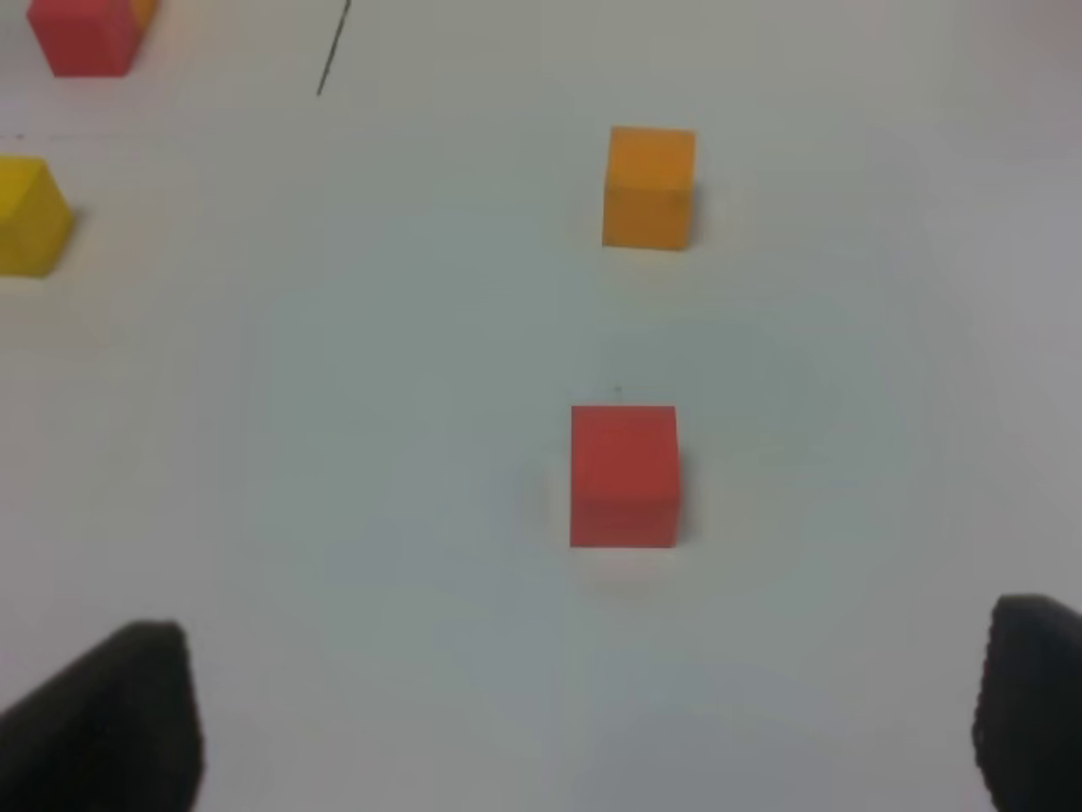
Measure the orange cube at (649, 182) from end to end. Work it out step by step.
Real size ≈ 5.6 cm
Endpoints: (646, 247), (652, 128)
Apparent size = sqrt((652 - 646)^2 + (247 - 128)^2) = 119 px
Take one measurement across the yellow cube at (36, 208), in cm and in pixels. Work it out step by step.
Real size ≈ 5.4 cm
Endpoints: (36, 159), (36, 276)
Apparent size = 276 - 159 = 117 px
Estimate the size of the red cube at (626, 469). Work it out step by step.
Real size ≈ 5.4 cm
Endpoints: (626, 406), (626, 547)
Apparent size = 547 - 406 = 141 px
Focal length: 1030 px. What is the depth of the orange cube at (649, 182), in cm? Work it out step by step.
Depth = focal length * real size / apparent size = 1030 * 5.6 / 119 = 48.5 cm
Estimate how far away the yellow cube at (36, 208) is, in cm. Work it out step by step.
Depth = focal length * real size / apparent size = 1030 * 5.4 / 117 = 47.5 cm
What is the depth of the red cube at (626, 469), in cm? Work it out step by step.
Depth = focal length * real size / apparent size = 1030 * 5.4 / 141 = 39.4 cm
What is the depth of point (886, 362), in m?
0.464
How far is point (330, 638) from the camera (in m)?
0.374
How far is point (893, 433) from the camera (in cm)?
43.9
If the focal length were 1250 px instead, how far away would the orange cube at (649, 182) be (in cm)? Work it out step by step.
Depth = focal length * real size / apparent size = 1250 * 5.6 / 119 = 58.8 cm
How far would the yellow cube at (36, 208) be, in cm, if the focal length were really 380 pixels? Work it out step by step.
Depth = focal length * real size / apparent size = 380 * 5.4 / 117 = 17.5 cm
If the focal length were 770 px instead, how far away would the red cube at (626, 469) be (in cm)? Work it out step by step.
Depth = focal length * real size / apparent size = 770 * 5.4 / 141 = 29.5 cm
